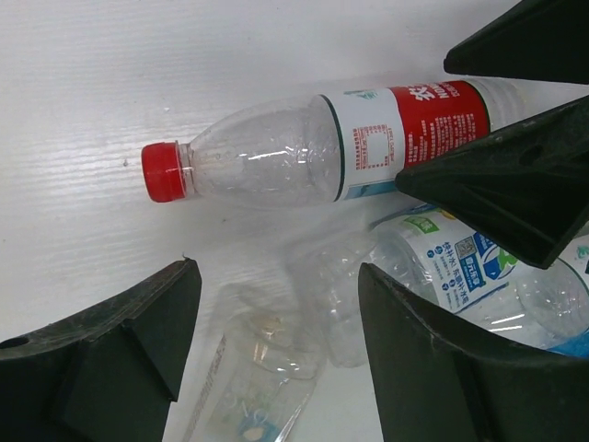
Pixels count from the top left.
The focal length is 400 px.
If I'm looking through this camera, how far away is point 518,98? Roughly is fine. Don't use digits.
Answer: Two hundred thirty-six millimetres.
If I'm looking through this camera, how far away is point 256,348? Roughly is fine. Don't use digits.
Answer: Two hundred seventy-two millimetres.
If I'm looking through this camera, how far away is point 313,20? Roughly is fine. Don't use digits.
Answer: Two hundred fifty-nine millimetres.
